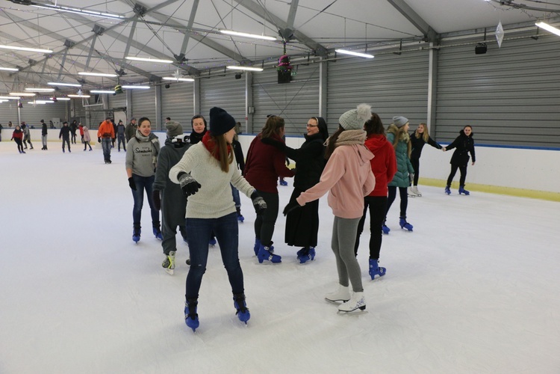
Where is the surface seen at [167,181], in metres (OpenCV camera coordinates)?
(-0.96, -0.05, 3.72)

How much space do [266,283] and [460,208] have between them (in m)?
4.52

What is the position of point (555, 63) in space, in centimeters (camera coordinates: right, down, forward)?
(631, -281, 993)

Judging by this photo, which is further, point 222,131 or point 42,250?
point 42,250

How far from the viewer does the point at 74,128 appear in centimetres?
2106

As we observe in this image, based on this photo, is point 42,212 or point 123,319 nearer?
point 123,319

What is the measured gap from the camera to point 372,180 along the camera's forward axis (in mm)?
2953

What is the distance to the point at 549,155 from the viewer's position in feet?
25.2

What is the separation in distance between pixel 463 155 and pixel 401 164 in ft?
12.7

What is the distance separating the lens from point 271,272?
378cm

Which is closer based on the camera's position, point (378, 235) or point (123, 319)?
point (123, 319)

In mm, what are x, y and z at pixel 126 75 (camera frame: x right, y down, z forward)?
(-7835, -5700, 22156)

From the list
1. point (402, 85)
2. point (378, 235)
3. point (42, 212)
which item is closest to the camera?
point (378, 235)

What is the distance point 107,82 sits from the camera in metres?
27.4

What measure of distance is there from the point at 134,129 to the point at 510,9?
8.63m

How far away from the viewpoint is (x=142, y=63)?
20797 mm

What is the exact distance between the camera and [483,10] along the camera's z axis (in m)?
10.0

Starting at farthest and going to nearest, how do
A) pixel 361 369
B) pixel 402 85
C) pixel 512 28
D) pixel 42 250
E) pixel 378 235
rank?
pixel 402 85 → pixel 512 28 → pixel 42 250 → pixel 378 235 → pixel 361 369

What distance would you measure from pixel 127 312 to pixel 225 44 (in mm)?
14934

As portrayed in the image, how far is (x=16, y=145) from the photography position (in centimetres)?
2298

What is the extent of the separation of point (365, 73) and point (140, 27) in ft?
27.9

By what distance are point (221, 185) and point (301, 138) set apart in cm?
953

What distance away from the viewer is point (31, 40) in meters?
20.5
